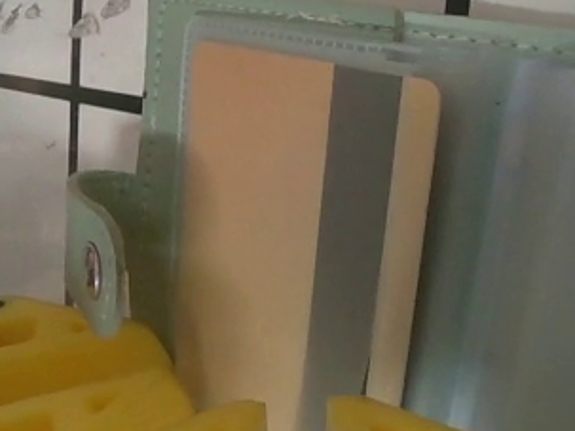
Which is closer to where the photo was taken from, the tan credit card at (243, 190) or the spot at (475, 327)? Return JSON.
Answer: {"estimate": "spot at (475, 327)"}
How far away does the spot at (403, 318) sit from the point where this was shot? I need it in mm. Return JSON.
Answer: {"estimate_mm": 111}
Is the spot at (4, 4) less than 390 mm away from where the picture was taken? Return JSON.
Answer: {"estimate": true}
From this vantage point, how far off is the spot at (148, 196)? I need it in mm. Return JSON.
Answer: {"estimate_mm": 154}
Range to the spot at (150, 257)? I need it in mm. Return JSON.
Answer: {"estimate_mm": 154}
